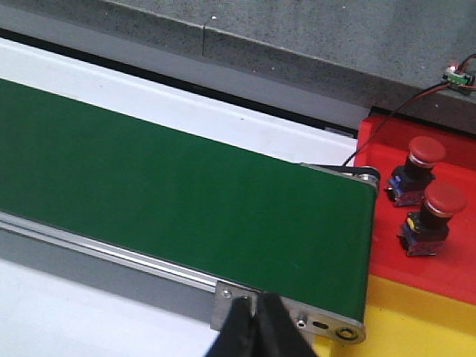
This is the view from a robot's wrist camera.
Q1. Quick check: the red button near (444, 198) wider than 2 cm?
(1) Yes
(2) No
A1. 1

